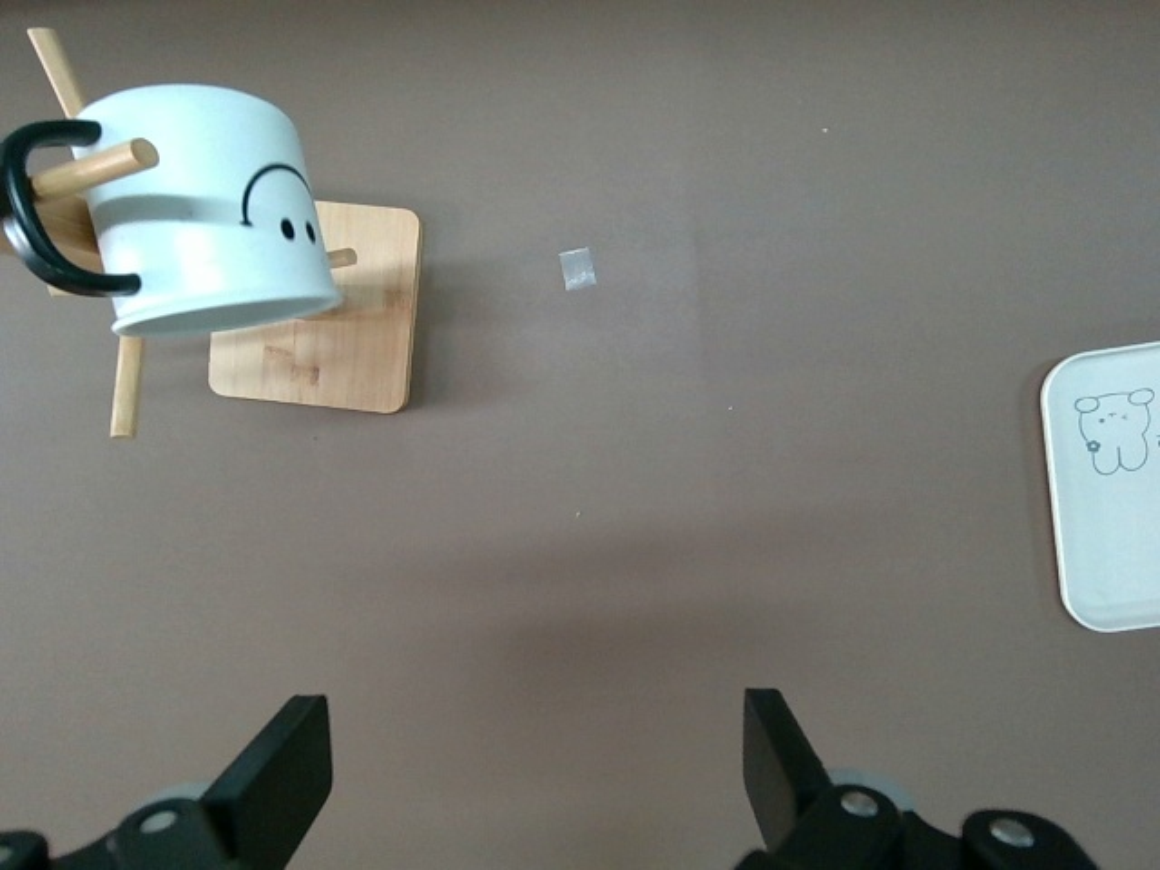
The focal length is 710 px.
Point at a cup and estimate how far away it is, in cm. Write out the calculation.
Position in the image: (211, 245)
Edge pixels: (17, 253), (307, 180)
Span in pixels = sqrt((307 - 17)^2 + (253 - 180)^2) = 299 px
True span: about 11.1 cm
Depth = focal length * true span / span in pixels = 710 * 11.1 / 299 = 26.4 cm
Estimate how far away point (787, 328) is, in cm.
54.4
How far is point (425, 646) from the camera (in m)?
0.571
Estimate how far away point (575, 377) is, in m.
0.553
